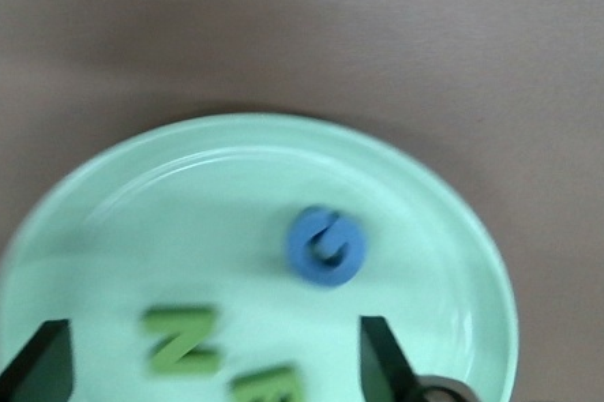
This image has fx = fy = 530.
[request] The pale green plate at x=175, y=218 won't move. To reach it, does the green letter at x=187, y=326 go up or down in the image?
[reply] Up
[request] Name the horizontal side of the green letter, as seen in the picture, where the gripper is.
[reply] Right
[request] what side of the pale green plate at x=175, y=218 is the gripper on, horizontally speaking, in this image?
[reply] Right
